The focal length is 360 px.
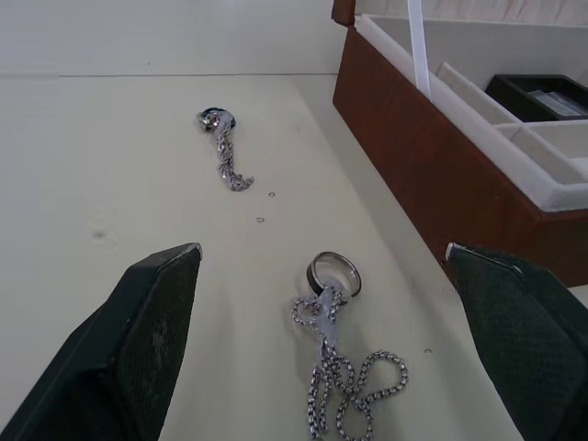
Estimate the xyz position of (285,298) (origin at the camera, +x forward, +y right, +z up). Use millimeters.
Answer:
(141, -3, -30)

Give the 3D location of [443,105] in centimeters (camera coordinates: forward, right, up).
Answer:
(15.3, 6.3, 4.9)

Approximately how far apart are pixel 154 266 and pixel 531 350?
76mm

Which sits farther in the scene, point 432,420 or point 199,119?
point 199,119

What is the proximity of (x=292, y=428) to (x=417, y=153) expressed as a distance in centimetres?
12.6

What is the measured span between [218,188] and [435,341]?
12.0 cm

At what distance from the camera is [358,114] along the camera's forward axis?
8.78 inches

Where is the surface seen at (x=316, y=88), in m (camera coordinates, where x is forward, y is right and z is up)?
(0.275, 0.017, 0.100)

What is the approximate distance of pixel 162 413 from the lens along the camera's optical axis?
7.1 centimetres

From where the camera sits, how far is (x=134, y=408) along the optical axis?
6.0 centimetres

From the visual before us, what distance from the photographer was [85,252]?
14.4cm

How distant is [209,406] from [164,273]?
0.056m

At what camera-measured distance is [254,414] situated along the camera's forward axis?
0.109 meters

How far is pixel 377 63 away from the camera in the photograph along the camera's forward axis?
0.643ft

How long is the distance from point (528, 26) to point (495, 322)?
26.5 centimetres

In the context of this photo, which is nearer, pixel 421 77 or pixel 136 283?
pixel 136 283

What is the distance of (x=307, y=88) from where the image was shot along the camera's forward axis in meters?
0.274

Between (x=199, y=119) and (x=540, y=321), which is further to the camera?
(x=199, y=119)

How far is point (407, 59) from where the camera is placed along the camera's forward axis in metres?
0.173

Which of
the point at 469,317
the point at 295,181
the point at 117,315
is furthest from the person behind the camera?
the point at 295,181

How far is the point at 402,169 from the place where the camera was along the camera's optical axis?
18.2 cm

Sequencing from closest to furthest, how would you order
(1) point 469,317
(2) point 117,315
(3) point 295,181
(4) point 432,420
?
(2) point 117,315 → (1) point 469,317 → (4) point 432,420 → (3) point 295,181
